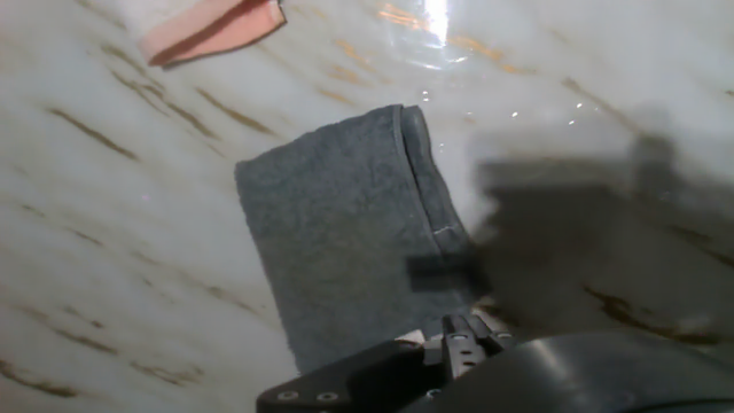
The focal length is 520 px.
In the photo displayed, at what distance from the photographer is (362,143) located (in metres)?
0.38

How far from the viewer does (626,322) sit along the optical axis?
1.396 feet

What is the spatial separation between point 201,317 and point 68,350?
0.501ft

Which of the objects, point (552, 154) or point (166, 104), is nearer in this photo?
point (552, 154)

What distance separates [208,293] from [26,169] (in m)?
0.20

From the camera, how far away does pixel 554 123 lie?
1.299 feet

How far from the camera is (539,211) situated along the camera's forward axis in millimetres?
413

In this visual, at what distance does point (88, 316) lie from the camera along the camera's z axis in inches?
19.84

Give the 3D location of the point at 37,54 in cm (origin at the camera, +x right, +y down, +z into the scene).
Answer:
(-28.7, -13.1, 44.2)

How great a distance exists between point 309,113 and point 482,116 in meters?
0.14

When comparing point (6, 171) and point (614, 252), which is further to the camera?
point (6, 171)

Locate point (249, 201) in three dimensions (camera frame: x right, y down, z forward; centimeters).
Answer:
(-9.8, -0.6, 40.6)

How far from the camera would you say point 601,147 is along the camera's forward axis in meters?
0.40

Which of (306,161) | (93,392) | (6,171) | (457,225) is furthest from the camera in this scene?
(93,392)

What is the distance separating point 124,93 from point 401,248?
26.7 cm

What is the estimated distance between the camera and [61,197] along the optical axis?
18.69 inches

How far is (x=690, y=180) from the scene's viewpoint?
0.39 meters

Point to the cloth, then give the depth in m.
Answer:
(350, 230), 0.398 m
